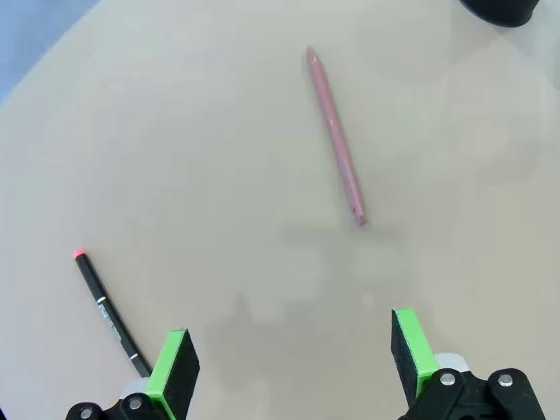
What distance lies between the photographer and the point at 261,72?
0.277 metres

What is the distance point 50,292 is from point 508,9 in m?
0.471

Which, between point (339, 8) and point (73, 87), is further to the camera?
point (73, 87)

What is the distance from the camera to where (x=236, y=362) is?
24.8 centimetres

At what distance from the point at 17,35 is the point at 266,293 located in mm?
2007

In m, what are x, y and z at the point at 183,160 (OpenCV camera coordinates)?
(-0.076, -0.039, 0.278)

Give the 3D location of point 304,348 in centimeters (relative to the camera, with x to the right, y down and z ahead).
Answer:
(1.7, 9.7, 24.1)

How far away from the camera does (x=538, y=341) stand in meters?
0.209

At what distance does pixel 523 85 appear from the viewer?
23.6 centimetres

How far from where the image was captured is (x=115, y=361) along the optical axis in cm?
26.5

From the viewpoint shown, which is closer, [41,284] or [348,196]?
[348,196]

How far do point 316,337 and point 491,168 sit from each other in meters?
0.177

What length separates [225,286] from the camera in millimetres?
258

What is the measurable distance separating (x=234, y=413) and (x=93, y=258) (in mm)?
173

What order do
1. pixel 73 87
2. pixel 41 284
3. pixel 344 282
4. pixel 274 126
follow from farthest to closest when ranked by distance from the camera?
pixel 73 87 > pixel 41 284 > pixel 274 126 > pixel 344 282

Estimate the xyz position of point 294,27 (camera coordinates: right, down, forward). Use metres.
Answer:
(0.012, -0.153, 0.278)

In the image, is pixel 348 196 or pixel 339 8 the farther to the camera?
pixel 339 8

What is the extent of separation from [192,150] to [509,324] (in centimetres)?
27.4

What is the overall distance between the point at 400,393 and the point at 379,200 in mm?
139

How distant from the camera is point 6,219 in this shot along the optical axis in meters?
0.311

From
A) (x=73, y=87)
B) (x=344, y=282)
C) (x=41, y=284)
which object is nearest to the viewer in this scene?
(x=344, y=282)

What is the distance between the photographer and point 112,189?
0.287 m

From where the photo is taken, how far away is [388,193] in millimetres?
246
